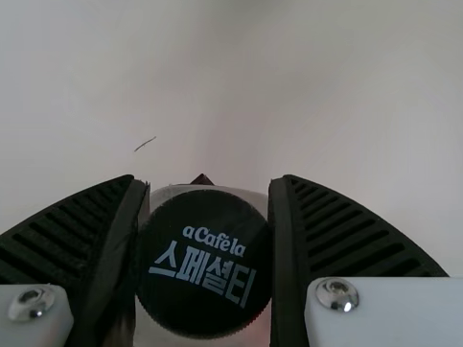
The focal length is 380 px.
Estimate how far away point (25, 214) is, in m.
0.32
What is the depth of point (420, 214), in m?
0.30
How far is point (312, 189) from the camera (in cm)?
11.4
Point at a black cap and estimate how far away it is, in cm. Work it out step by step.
Position in the image: (205, 288)
Opposite edges: (203, 338), (207, 190)
Size in pixels = √((207 - 203)² + (338 - 190)²) = 148 px
Real size ≈ 4.0 cm
Depth = focal length × real size / size in pixels = 380 × 4.0 / 148 = 10.3 cm
